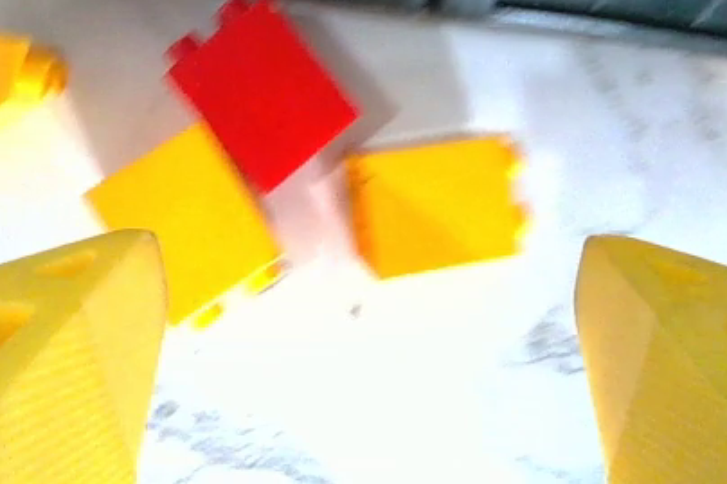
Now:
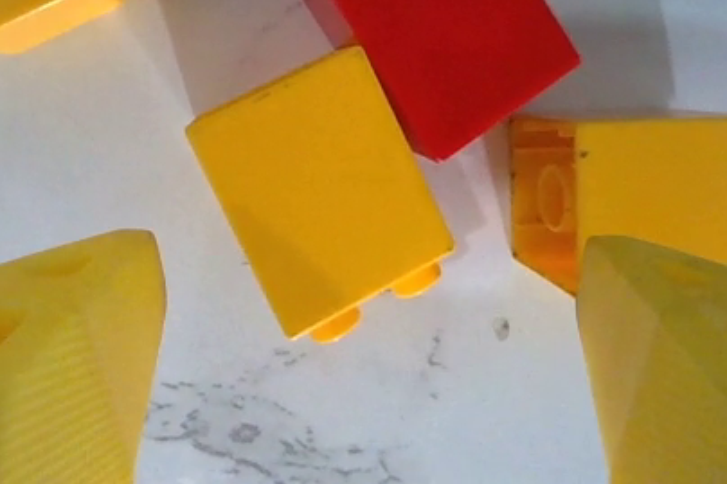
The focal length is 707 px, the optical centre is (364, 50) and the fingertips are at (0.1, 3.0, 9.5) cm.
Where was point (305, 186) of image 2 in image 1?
[174, 222]
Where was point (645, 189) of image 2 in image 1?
[418, 197]
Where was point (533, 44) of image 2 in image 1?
[321, 107]
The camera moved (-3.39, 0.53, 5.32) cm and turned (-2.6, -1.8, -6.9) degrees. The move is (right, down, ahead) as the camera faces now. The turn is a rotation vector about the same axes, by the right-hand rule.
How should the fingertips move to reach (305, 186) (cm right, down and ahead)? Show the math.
In image 1: (174, 222)
Lens distortion: small
With the camera's turn undone = (174, 222) rotated by (2.6, 1.8, 6.9) degrees = (182, 165)
Disparity in x = 182 - 305 = -123 px
Pixels from centre = 182 - 364 = -182 px
Depth = (focal length · move right - pixels from centre · move ahead) / disparity = (707 · (-3.39) - (-182) · 5.32) / (-123) = (-2396.73 - (-968.24)) / (-123) = -1428.49 / (-123) = 11.6 cm
Right of the camera = (x - centre x) · depth / focal length = (305 - 364) · 11.6 / 707 = -1.0 cm
Down from the camera = (y - centre y) · depth / focal length = (186 - 50) · 11.6 / 707 = 2.2 cm
From the fingertips = (right, down, depth) - fingertips = (-1.0, 2.2, 11.6) - (0.1, 3.0, 9.5) = (-1.1, -0.8, 2.1) cm
Between the fingers? no
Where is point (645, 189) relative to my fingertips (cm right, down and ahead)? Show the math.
In image 1: (418, 197)
Lens distortion: small
With the camera's turn undone = (418, 197) rotated by (2.6, 1.8, 6.9) degrees = (424, 171)
Disparity in x = 424 - 645 = -221 px
Pixels from centre = 424 - 364 = 60 px
Depth = (focal length · move right - pixels from centre · move ahead) / disparity = (707 · (-3.39) - 60 · 5.32) / (-221) = (-2396.73 - 319.2) / (-221) = -2715.93 / (-221) = 12.3 cm
Right of the camera = (x - centre x) · depth / focal length = (645 - 364) · 12.3 / 707 = 4.9 cm
Down from the camera = (y - centre y) · depth / focal length = (189 - 50) · 12.3 / 707 = 2.4 cm
From the fingertips = (right, down, depth) - fingertips = (4.9, 2.4, 12.3) - (0.1, 3.0, 9.5) = (4.8, -0.6, 2.8) cm
Between the fingers? no
